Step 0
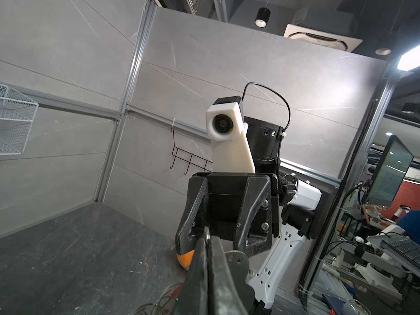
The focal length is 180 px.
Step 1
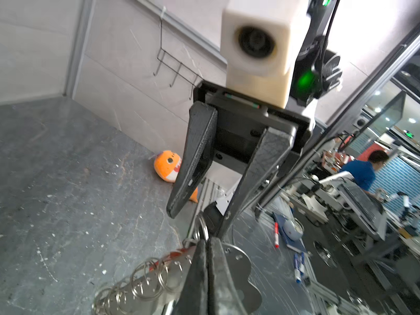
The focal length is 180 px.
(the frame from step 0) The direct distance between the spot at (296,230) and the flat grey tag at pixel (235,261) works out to 0.44 metres.
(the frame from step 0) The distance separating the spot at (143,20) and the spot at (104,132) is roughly 0.53 metres.
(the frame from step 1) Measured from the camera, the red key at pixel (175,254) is 0.13 metres away.
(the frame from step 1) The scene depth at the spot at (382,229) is 0.58 metres.
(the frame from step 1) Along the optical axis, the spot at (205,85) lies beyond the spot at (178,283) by 0.03 metres.
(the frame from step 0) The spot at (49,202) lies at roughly 0.69 metres from the camera.
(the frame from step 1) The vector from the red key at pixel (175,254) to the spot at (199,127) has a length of 0.09 metres.
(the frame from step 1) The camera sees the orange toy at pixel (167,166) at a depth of 0.66 metres.
